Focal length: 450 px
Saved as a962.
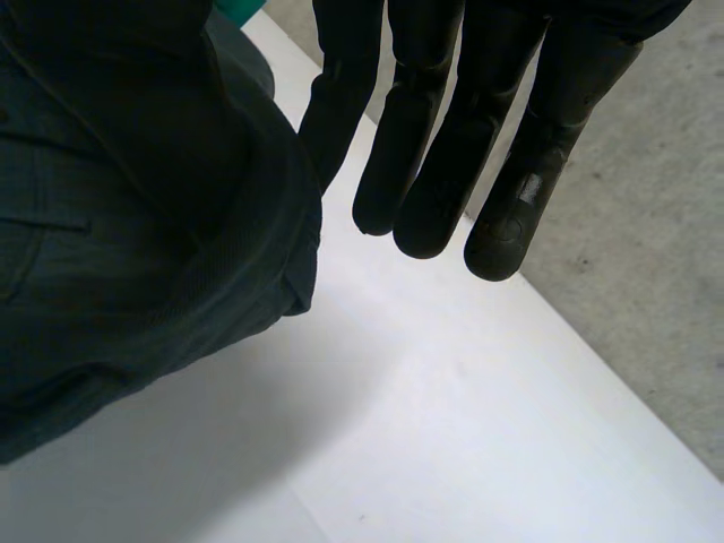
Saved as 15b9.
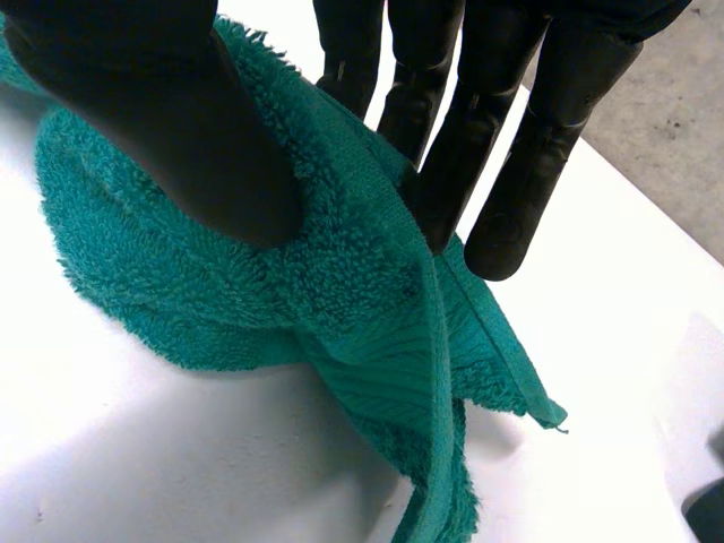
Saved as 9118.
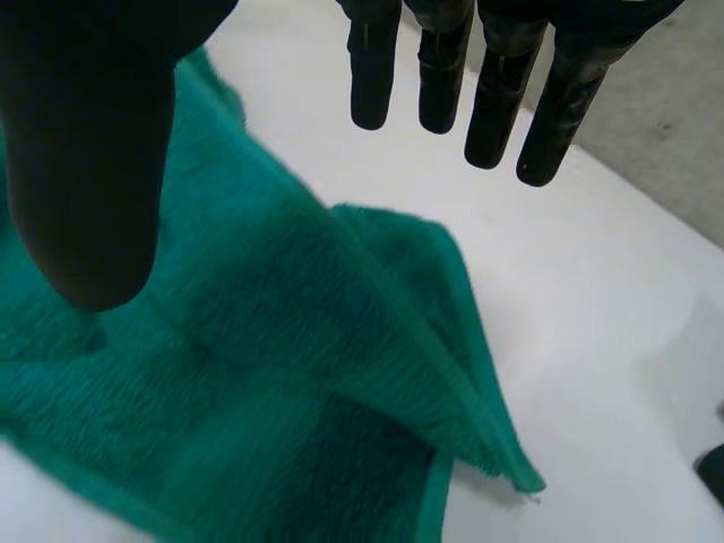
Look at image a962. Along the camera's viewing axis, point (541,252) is 648 mm out.
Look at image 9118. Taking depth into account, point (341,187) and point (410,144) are 122 mm apart.
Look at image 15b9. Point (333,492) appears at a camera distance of 159 mm.
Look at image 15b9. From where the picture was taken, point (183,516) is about 137 mm away.
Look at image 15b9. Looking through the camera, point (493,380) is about 177 mm away.
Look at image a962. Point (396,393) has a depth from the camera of 294 mm.
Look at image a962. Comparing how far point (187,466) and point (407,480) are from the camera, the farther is point (407,480).
